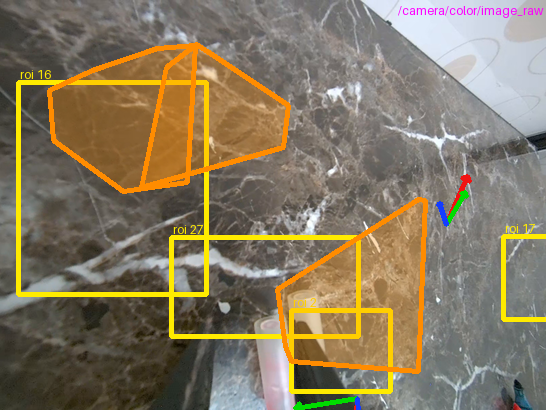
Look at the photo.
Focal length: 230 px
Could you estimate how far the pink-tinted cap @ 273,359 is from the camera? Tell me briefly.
The pink-tinted cap @ 273,359 sits about 10.5 cm away.
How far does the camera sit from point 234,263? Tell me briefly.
Depth: 10.9 cm.
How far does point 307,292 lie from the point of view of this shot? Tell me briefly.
Somewhere near 12.7 cm.
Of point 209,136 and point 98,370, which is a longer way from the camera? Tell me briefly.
My answer is point 209,136.
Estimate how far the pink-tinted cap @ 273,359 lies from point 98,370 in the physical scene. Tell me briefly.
Around 6.9 cm, point to point.
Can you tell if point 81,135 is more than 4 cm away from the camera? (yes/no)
yes
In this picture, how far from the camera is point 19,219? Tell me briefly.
I'd estimate 6.7 cm.
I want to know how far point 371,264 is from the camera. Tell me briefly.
Point 371,264 sits about 16.9 cm away.
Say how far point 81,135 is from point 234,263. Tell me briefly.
About 7.9 cm.
